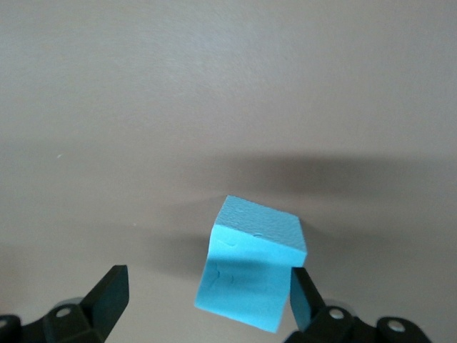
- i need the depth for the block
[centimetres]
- 17.3 cm
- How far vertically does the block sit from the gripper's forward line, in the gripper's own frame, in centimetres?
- 1.3 cm up
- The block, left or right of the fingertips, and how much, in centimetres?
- 2.8 cm to the right
